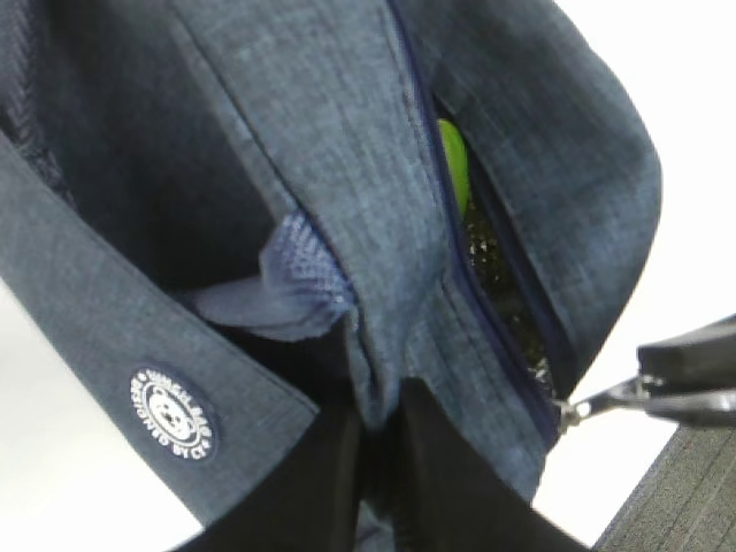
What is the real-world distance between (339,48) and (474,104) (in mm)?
77

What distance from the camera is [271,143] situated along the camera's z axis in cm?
8.5

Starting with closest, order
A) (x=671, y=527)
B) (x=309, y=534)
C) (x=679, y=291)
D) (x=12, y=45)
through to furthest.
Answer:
(x=309, y=534), (x=12, y=45), (x=679, y=291), (x=671, y=527)

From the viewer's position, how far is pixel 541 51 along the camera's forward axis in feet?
0.482

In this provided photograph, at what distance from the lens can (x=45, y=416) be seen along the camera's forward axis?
0.828 feet

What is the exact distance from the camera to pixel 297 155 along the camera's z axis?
0.284 ft

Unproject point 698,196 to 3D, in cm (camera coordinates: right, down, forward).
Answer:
(24.5, -4.5, 42.3)

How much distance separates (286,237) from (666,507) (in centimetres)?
146.2

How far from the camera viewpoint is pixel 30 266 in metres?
0.155

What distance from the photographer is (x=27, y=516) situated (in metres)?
0.236

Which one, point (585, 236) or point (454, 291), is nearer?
point (454, 291)

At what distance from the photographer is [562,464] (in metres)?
0.320

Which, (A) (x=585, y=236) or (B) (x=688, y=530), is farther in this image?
(B) (x=688, y=530)

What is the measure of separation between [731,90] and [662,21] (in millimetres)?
84

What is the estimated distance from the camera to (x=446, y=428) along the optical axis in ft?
0.313

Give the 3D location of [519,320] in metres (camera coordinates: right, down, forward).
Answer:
(0.041, 0.017, 0.152)

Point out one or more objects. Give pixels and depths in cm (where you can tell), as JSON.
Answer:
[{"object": "zipper", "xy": [460, 270], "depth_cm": 11.6}, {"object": "round white logo badge", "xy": [174, 415]}]

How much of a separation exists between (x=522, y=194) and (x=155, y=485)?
0.207 metres
